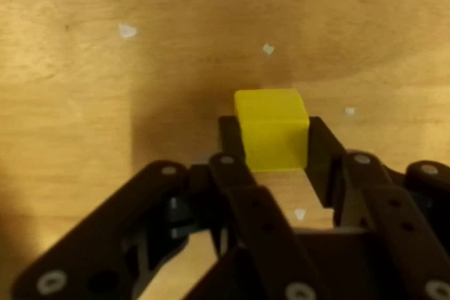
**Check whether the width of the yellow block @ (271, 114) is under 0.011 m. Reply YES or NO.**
NO

